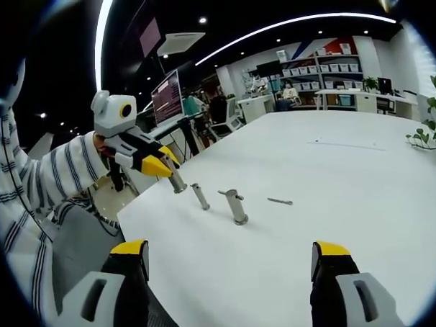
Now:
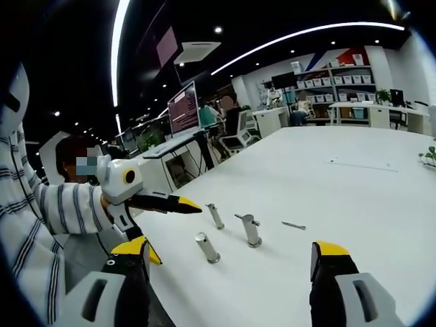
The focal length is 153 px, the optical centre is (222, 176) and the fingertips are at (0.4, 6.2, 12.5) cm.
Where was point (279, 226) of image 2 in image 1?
[265, 203]
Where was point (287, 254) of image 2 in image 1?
[274, 230]
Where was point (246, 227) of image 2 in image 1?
[231, 204]
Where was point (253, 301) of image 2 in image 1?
[242, 279]
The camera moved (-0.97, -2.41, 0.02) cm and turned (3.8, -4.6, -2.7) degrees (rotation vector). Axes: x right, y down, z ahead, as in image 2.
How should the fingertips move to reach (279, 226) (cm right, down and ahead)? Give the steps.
Match in image 1: (265, 203)
Lens distortion: small
With the camera's turn undone = (265, 203) rotated by (-3.8, 4.6, 2.7) degrees = (278, 217)
Shift in y = 217 - 226 = -9 px, too small to triangulate
Estimated depth ≈ 27.4 cm
Right of the camera ≈ 11.2 cm
Down from the camera ≈ 9.9 cm
From the fingertips = (right, down, depth) - fingertips = (11.2, 9.9, 27.4) - (0.4, 6.2, 12.5) = (10.8, 3.7, 14.9) cm
Between the fingers? no
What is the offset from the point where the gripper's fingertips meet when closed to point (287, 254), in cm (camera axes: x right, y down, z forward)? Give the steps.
Match in image 1: (274, 230)
Lens distortion: too large to triangulate
Estimated depth ≈ 21.1 cm
Right of the camera ≈ 10.7 cm
Down from the camera ≈ 12.8 cm
From the fingertips = (right, down, depth) - fingertips = (10.7, 12.8, 21.1) - (0.4, 6.2, 12.5) = (10.3, 6.6, 8.6) cm
Between the fingers? no
